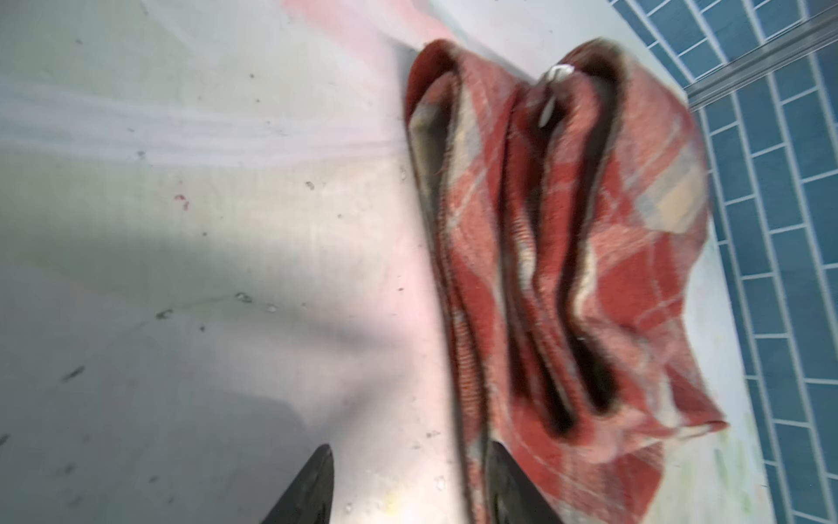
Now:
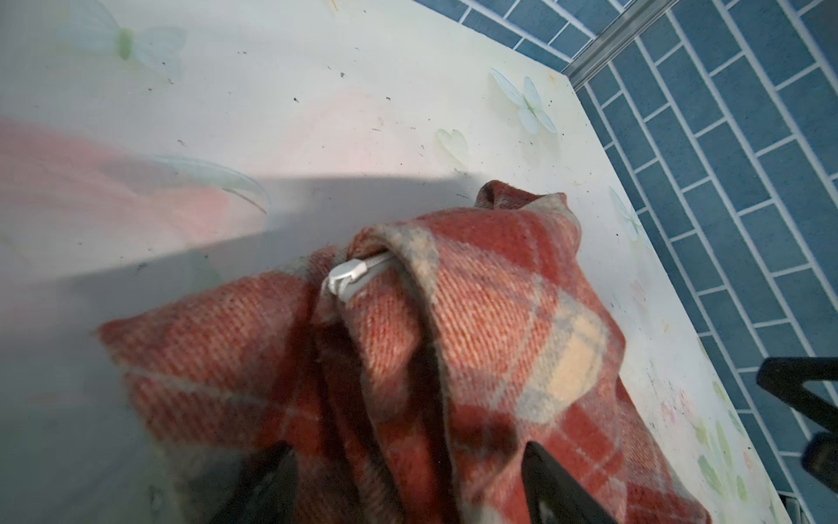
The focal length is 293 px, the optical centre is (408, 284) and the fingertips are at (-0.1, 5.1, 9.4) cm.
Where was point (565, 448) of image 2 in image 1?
[646, 273]
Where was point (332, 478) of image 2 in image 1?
[493, 218]
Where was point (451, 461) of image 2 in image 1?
[589, 201]
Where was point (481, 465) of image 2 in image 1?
[610, 215]
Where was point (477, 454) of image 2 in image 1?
[611, 205]
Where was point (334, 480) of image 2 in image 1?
[494, 220]
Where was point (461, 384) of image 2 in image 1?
[623, 143]
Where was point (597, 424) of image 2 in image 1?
[675, 265]
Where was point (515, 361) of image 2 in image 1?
[649, 163]
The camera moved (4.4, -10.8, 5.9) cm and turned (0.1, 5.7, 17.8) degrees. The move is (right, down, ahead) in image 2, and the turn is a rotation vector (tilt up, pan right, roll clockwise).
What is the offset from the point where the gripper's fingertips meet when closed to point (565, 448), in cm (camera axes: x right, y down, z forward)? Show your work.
Same point in image 1: (646, 273)
Lens distortion: small
With the camera's turn undone = (646, 273) rotated by (-0.1, -5.7, -17.8) degrees = (588, 211)
Shift in y = 211 - 448 = -237 px
Pixels from centre = 211 - 284 = -73 px
Depth = (focal length * move down - pixels from centre * move ahead) / shift = (293 * (-10.8) - (-73) * 5.9) / (-237) = (-3164.4 - (-430.7)) / (-237) = -2733.7 / (-237) = 11.5 cm
Right of the camera ~ 6.2 cm
Down from the camera ~ 6.0 cm
From the fingertips = (right, down, depth) - fingertips = (6.2, 6.0, 11.5) - (-0.1, 5.1, 9.4) = (6.3, 0.9, 2.1) cm
Between the fingers? no
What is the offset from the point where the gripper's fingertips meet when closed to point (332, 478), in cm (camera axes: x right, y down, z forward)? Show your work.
Same point in image 1: (493, 218)
Lens distortion: small
With the camera's turn undone = (493, 218) rotated by (-0.1, -5.7, -17.8) degrees = (439, 202)
Shift in y = 202 - 478 = -276 px
Pixels from centre = 202 - 284 = -82 px
Depth = (focal length * move down - pixels from centre * move ahead) / shift = (293 * (-10.8) - (-82) * 5.9) / (-276) = (-3164.4 - (-483.8)) / (-276) = -2680.6 / (-276) = 9.7 cm
Right of the camera ~ -2.5 cm
Down from the camera ~ 6.0 cm
From the fingertips = (right, down, depth) - fingertips = (-2.5, 6.0, 9.7) - (-0.1, 5.1, 9.4) = (-2.4, 0.9, 0.3) cm
Between the fingers? maybe
